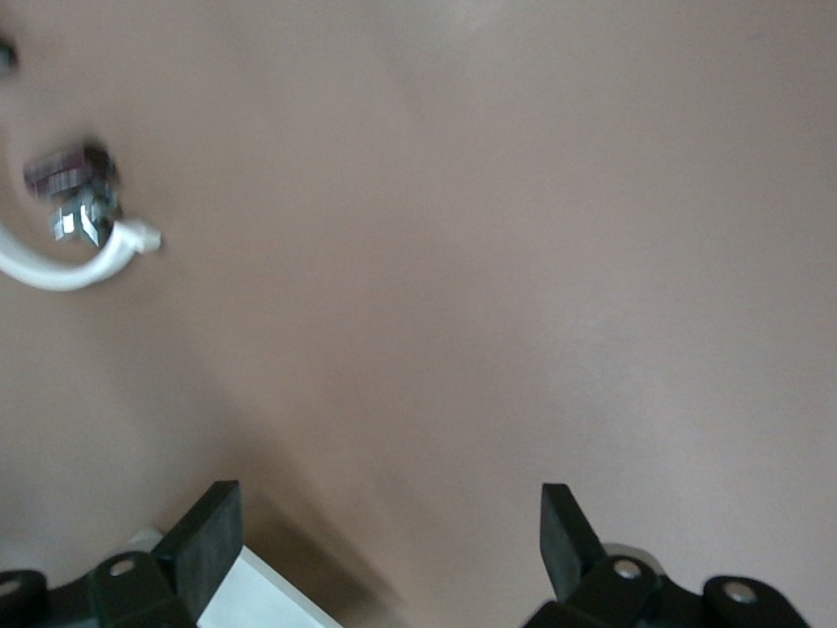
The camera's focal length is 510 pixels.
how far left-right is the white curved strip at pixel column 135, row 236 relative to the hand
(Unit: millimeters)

left 223 mm

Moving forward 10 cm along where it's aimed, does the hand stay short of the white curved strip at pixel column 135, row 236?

yep

